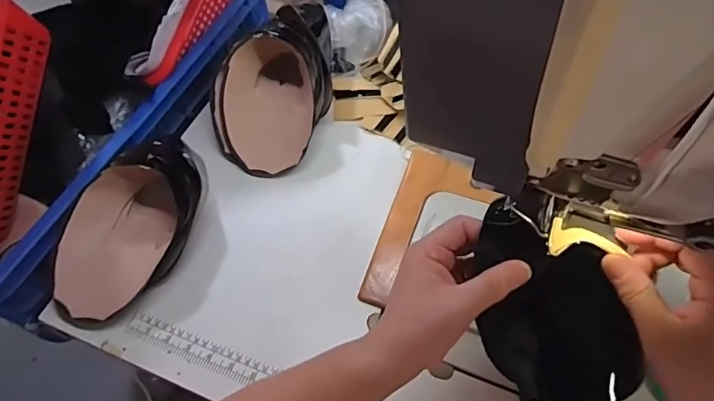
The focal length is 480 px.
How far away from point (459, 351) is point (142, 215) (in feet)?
1.313

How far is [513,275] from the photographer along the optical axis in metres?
0.313

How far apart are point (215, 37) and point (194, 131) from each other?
0.471 feet

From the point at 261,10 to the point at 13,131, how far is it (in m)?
0.400

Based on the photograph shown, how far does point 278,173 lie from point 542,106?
1.504ft

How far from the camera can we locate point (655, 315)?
0.283 metres

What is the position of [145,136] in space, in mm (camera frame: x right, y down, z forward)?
(-271, -82, 612)

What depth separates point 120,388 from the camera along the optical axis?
4.078 feet

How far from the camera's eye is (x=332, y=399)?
1.127ft

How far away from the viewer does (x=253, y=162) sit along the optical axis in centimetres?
59.5

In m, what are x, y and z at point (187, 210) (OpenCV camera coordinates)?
(-0.183, 0.011, 0.514)

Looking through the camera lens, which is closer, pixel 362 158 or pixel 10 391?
pixel 362 158

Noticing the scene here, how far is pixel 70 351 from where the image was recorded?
1266mm

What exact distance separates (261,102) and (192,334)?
0.310m

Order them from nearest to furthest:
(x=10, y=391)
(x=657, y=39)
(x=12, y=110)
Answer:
(x=657, y=39) → (x=12, y=110) → (x=10, y=391)

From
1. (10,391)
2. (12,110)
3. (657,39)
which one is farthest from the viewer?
(10,391)

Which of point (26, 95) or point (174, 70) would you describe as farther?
point (174, 70)

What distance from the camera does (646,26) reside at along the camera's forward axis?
129 millimetres

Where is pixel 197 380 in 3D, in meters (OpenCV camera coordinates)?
(-0.156, 0.175, 0.466)

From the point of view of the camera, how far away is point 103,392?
124.1 cm

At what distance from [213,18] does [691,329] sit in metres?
0.653

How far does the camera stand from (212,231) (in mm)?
557
